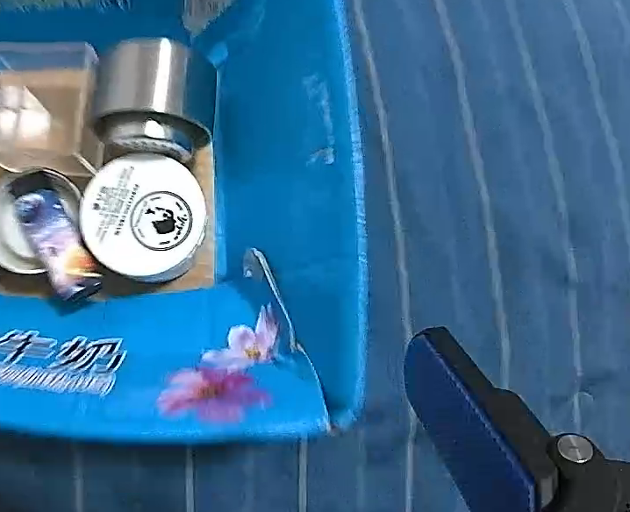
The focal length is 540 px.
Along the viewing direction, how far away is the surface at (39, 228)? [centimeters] 26.3 centimeters.
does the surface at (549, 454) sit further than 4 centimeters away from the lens Yes.
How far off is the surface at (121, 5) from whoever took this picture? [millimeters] 278 millimeters.
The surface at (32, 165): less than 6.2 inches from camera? No.
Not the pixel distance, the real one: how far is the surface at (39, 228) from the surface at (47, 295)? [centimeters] 4.9 centimeters.
